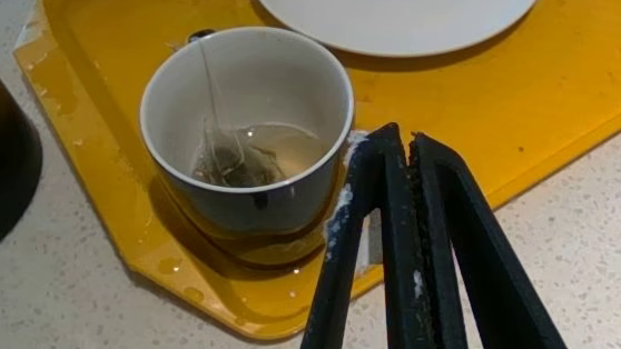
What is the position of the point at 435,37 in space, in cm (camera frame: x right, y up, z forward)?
(7.8, 8.4, 43.9)

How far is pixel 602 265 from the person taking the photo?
36.3cm

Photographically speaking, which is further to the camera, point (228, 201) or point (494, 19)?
point (494, 19)

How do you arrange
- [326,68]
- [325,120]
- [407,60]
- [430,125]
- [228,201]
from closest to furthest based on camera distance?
[228,201] → [326,68] → [325,120] → [430,125] → [407,60]

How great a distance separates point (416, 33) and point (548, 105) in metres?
0.09

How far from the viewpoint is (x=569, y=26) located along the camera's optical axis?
0.45 metres

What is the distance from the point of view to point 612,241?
0.37 meters

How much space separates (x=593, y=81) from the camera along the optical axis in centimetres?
42.7

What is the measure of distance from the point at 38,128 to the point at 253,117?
14.7 cm

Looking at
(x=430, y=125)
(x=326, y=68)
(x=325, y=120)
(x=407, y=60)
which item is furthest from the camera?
(x=407, y=60)

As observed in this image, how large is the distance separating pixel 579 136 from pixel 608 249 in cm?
7.1

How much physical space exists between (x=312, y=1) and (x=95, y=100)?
0.15 meters

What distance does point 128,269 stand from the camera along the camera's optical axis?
1.231 feet

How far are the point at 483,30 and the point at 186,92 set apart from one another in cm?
20.1

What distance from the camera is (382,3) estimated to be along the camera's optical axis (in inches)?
18.09

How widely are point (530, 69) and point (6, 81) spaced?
0.32 m

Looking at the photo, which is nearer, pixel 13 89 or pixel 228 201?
pixel 228 201

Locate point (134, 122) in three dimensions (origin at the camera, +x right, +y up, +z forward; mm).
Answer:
(-100, 30, 422)

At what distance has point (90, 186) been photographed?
0.37 meters

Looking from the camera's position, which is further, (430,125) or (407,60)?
(407,60)

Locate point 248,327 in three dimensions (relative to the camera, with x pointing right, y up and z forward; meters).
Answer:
(-0.028, -0.071, 0.339)

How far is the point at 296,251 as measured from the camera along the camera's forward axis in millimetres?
349

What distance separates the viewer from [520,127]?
412 millimetres
